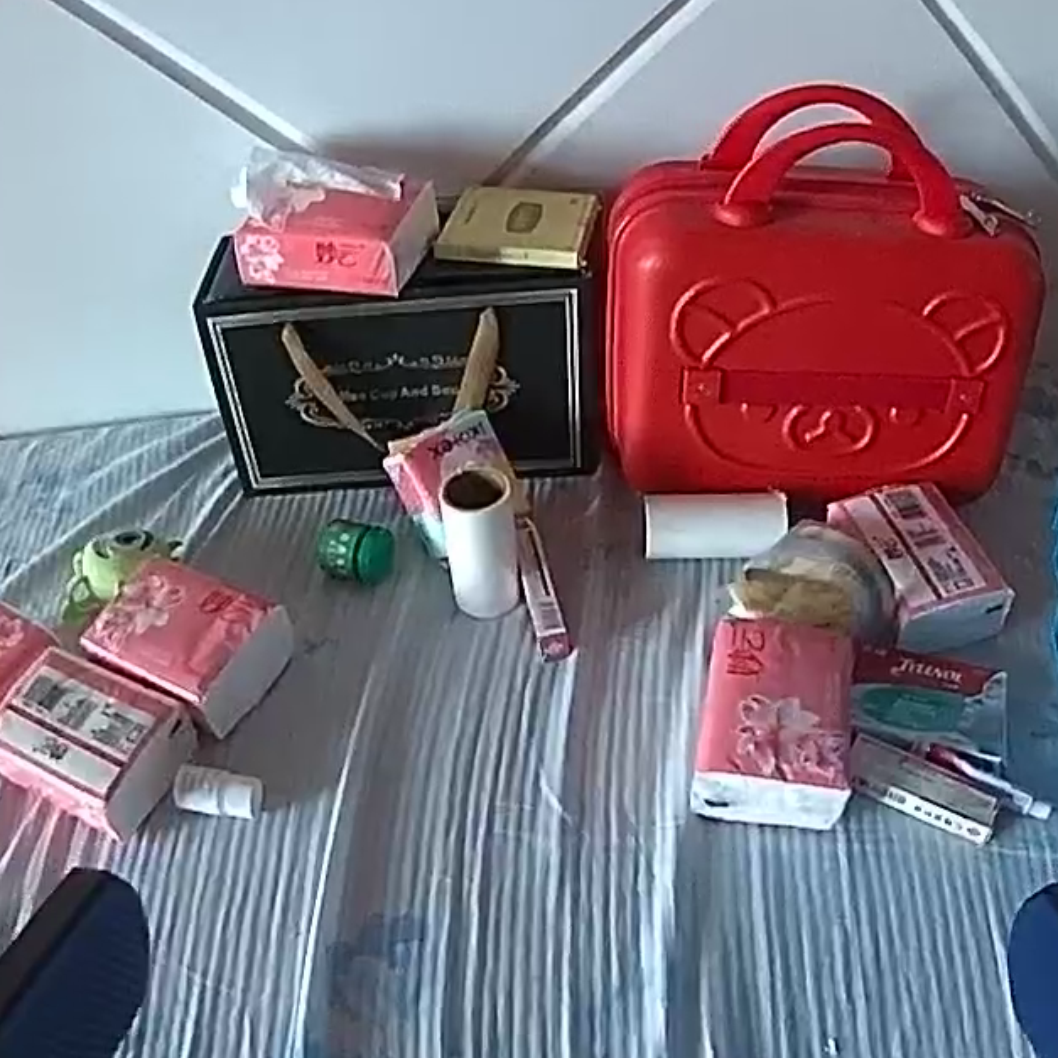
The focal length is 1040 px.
How broad is the pink tissue pack at x=771, y=755?
For the pink tissue pack at x=771, y=755, the width is 0.085 meters.
Give me the longest visible dimension of the pink tissue pack at x=771, y=755.
At full length, the pink tissue pack at x=771, y=755 measures close to 0.122 meters.
In this picture, how far from the camera is the pink tissue pack at x=771, y=755?
In camera coordinates, the pink tissue pack at x=771, y=755 has a depth of 0.563 meters.
